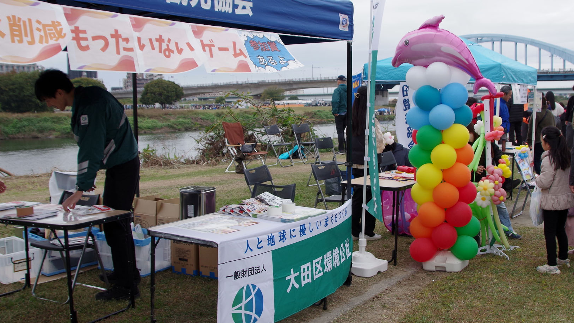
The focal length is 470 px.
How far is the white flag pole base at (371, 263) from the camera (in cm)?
412.5
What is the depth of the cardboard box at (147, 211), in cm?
443.4
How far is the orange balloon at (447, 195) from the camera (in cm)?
393.9
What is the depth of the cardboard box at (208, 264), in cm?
395.1
